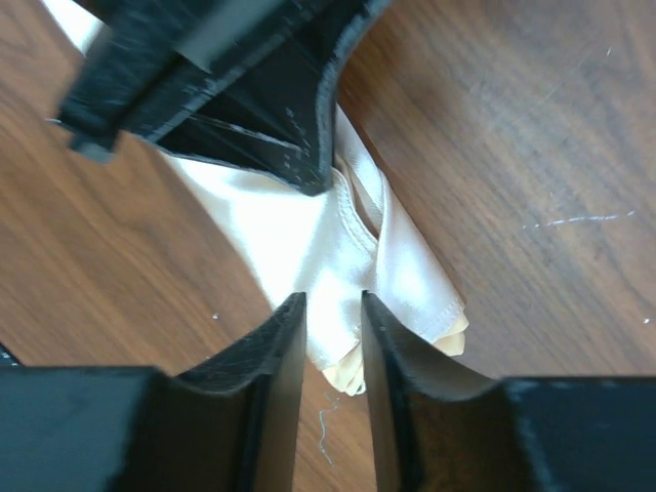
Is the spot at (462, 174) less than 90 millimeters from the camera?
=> no
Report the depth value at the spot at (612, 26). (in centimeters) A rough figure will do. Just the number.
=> 15
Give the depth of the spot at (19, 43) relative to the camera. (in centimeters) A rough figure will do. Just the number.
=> 21
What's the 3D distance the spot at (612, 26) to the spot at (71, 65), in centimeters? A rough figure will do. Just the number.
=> 25
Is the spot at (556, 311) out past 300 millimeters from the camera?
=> no
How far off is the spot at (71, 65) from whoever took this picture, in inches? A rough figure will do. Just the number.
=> 8
